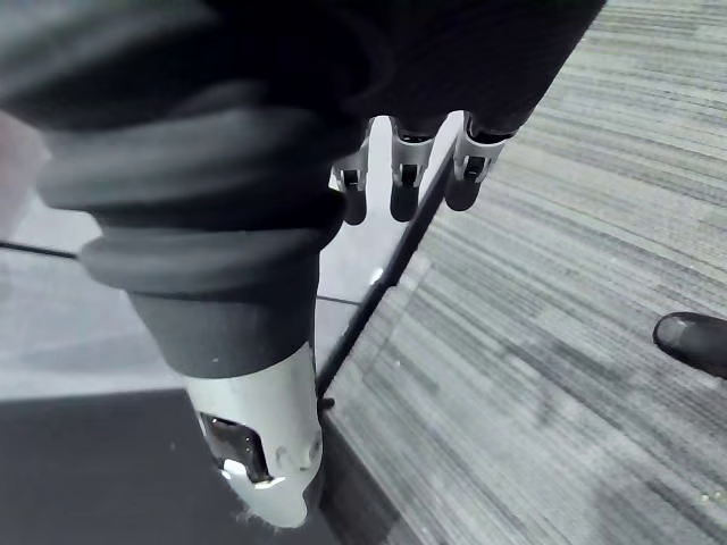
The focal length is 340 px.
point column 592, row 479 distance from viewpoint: 489 mm.
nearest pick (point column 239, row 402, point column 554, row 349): Point column 239, row 402.
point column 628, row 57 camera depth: 536 mm.
